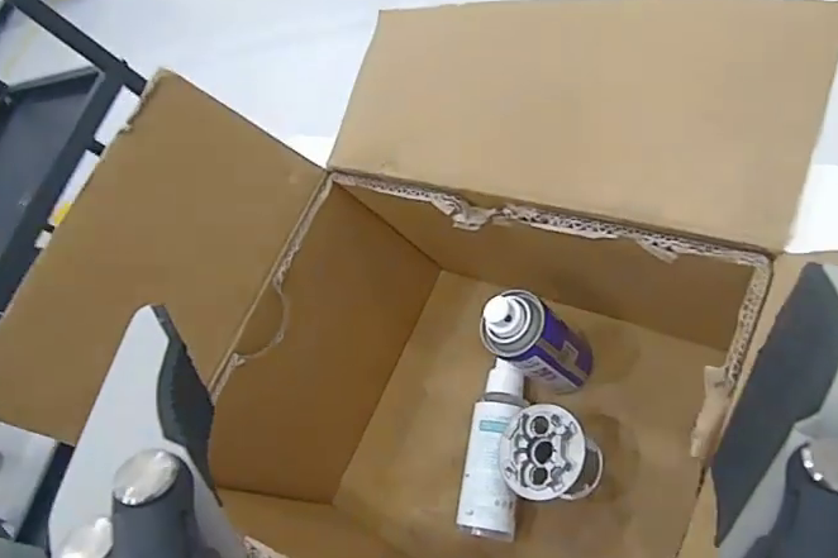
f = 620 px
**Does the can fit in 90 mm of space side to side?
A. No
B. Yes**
B.

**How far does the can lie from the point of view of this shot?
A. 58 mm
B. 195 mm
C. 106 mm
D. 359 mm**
D.

